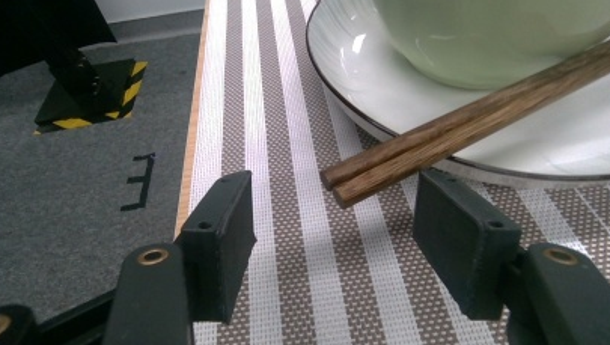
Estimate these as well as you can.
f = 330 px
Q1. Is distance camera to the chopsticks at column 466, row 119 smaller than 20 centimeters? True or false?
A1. True.

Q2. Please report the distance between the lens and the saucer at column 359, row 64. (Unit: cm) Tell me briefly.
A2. I'd say 18.0 centimeters.

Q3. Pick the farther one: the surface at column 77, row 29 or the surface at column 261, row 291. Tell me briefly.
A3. The surface at column 77, row 29.

